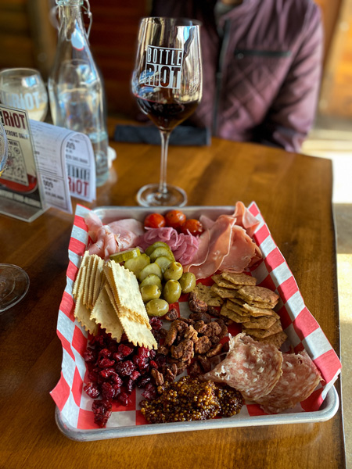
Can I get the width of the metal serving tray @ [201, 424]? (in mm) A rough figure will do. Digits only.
236
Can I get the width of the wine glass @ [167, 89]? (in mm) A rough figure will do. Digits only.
83
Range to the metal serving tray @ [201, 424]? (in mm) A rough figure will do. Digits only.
455
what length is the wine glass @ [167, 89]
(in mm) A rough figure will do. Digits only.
224
